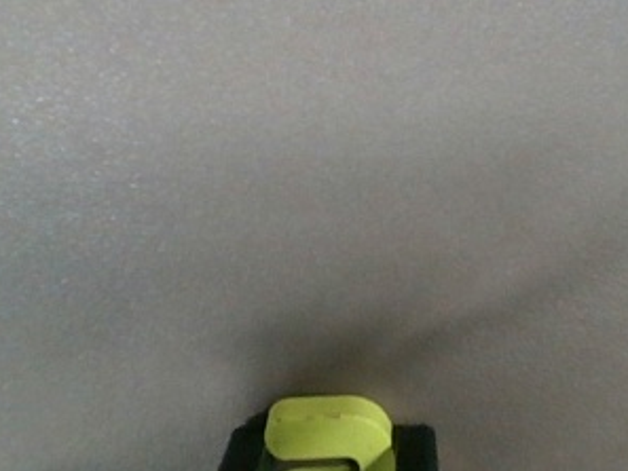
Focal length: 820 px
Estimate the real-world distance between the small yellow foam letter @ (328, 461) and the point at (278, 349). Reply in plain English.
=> Best guess: 0.9 in.
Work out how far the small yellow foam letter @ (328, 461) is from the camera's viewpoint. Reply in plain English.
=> About 6.1 in from the camera.
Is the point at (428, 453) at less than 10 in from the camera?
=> Yep.
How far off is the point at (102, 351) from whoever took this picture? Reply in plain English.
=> 6.4 in.
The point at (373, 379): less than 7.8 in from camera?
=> Yep.
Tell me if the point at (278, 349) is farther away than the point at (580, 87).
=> Yep.
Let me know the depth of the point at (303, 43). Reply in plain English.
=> 5.6 in from the camera.
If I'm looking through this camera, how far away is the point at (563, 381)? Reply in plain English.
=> About 6.0 in from the camera.
